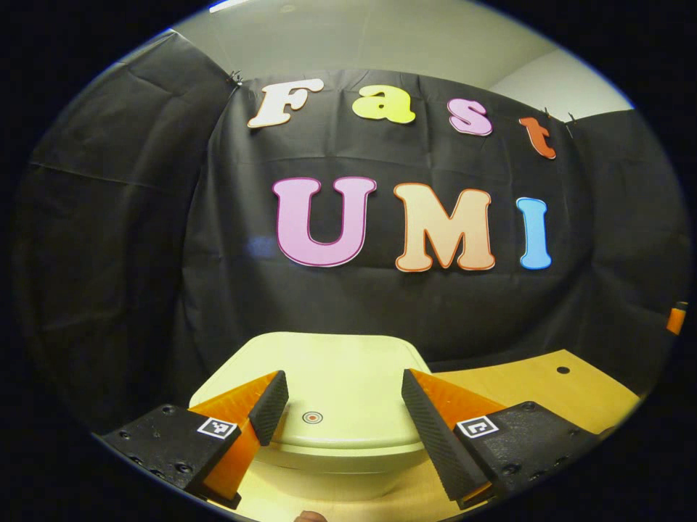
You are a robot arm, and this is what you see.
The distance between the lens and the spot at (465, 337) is 25 inches.
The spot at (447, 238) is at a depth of 24 inches.
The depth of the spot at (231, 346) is 27 inches.
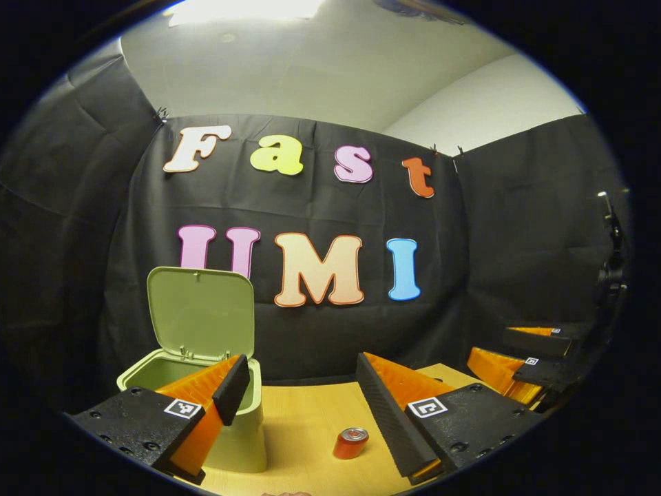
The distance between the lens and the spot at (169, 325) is 10 inches.
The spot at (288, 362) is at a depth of 27 inches.
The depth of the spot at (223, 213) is 27 inches.
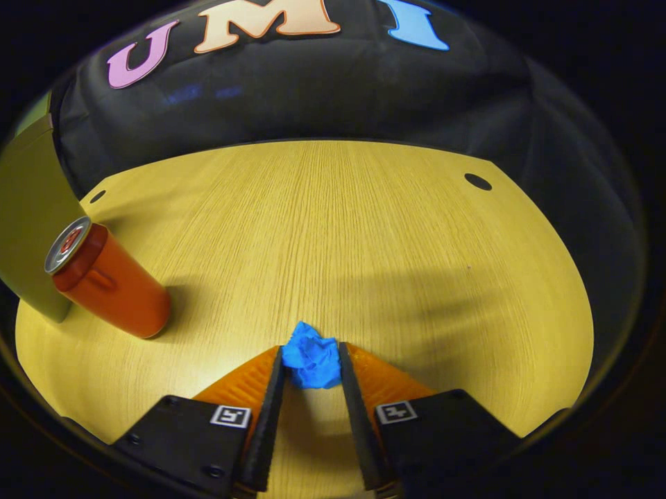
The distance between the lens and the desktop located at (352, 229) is 10 inches.
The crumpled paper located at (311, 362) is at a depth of 5 inches.
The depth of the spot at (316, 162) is 14 inches.
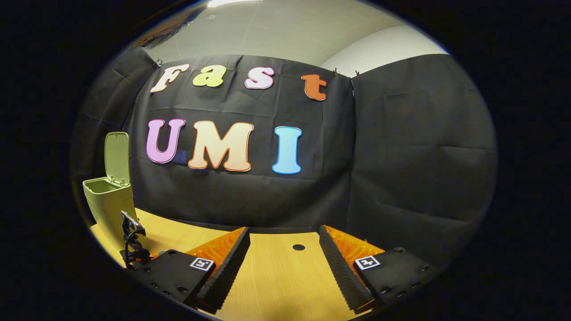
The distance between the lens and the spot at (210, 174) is 30 inches.
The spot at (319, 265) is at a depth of 17 inches.
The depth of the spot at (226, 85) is 29 inches.
